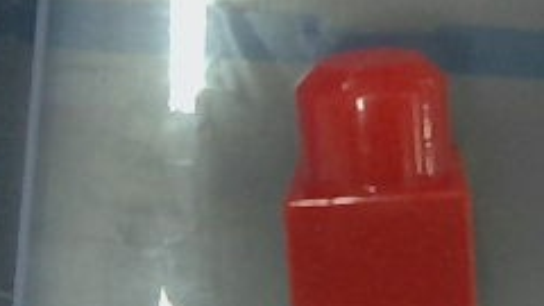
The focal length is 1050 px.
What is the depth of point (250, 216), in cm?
20.4
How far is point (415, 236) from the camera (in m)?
0.17
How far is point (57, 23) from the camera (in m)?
0.20
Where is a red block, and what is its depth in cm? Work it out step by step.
Pixel: (386, 245)
Edge pixels: (286, 235), (472, 222)
Size in pixels = √((472 - 286)² + (235 - 222)²) = 186 px
Physical size ≈ 2.9 cm
Distance = focal length × physical size / size in pixels = 1050 × 2.9 / 186 = 16.4 cm
